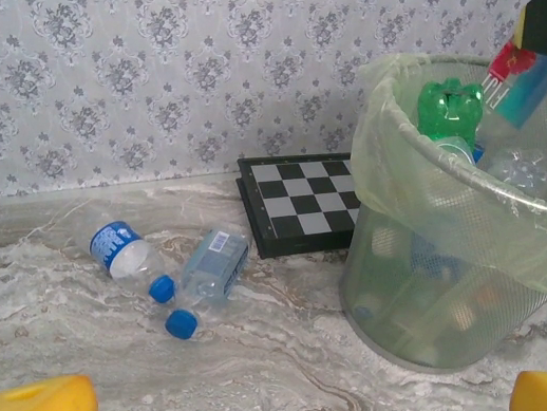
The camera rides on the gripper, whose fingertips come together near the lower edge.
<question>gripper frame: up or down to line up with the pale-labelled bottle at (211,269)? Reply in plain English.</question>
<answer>It's down.</answer>
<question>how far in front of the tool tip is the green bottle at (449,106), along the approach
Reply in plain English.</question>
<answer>About 34.8 cm.</answer>
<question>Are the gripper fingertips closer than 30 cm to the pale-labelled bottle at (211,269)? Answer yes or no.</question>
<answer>No.</answer>
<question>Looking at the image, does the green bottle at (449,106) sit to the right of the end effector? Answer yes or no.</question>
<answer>Yes.</answer>
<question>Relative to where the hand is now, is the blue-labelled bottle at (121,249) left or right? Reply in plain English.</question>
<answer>Going by the photo, left.</answer>
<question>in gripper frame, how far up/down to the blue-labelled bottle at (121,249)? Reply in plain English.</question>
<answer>Go 14.9 cm down.</answer>
